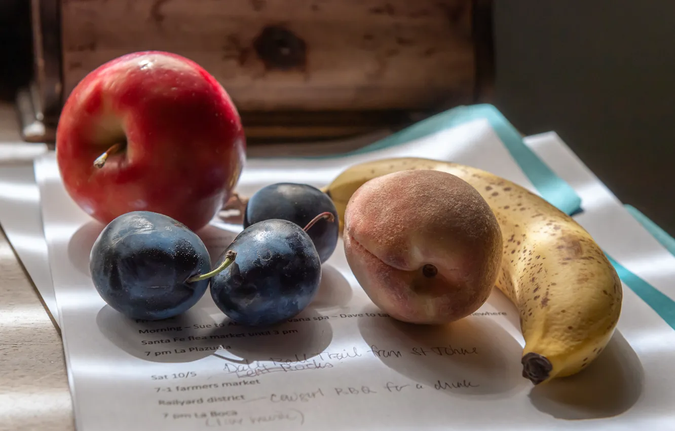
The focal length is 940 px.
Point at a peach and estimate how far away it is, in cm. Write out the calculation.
Position in the image: (423, 246)
Opposite edges: (357, 190), (487, 298)
Apparent size = sqrt((487 - 357)**2 + (298 - 190)**2) = 169 px
Actual size ~ 6.5 cm
Distance = focal length * actual size / apparent size = 940 * 6.5 / 169 = 36.2 cm
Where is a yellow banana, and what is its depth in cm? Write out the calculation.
Position in the image: (532, 266)
Opposite edges: (382, 159), (611, 335)
Apparent size = sqrt((611 - 382)**2 + (335 - 159)**2) = 289 px
Actual size ~ 11.4 cm
Distance = focal length * actual size / apparent size = 940 * 11.4 / 289 = 37.1 cm
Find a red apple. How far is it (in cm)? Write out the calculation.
Position in the image: (150, 140)
Opposite edges: (57, 128), (245, 151)
Apparent size = sqrt((245 - 57)**2 + (151 - 128)**2) = 189 px
Actual size ~ 8.4 cm
Distance = focal length * actual size / apparent size = 940 * 8.4 / 189 = 41.8 cm
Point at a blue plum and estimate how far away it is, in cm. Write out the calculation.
Position in the image: (148, 266)
Opposite edges: (91, 250), (208, 282)
Apparent size = sqrt((208 - 91)**2 + (282 - 250)**2) = 121 px
Actual size ~ 4.5 cm
Distance = focal length * actual size / apparent size = 940 * 4.5 / 121 = 35.0 cm
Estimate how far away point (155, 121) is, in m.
0.41
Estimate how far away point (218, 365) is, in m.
0.35
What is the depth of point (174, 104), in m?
0.42
